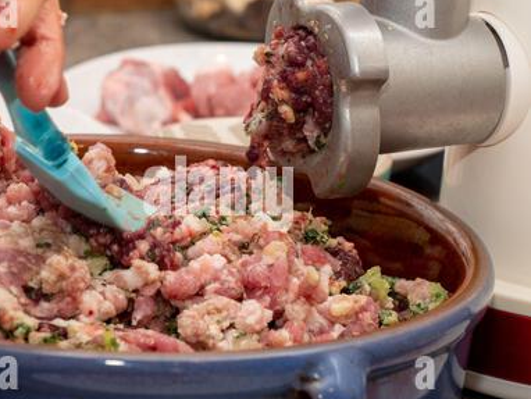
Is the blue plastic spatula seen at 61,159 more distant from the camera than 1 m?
no
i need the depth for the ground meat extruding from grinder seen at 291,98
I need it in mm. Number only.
741
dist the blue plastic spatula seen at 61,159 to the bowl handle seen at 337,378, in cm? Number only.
16.2
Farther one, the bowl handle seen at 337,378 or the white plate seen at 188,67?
white plate
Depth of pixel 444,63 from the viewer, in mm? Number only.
748
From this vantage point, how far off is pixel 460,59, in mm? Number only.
755
